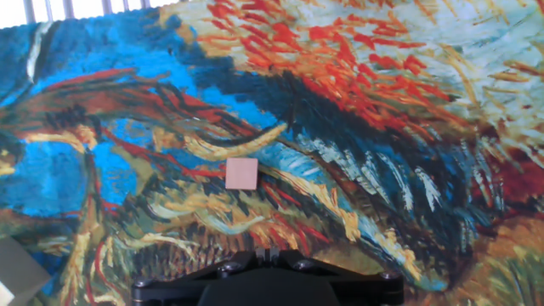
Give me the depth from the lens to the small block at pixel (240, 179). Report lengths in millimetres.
The camera is 364 millimetres from the small block at pixel (240, 179).
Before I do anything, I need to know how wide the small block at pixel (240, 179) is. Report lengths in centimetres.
That'd be about 2.9 centimetres.
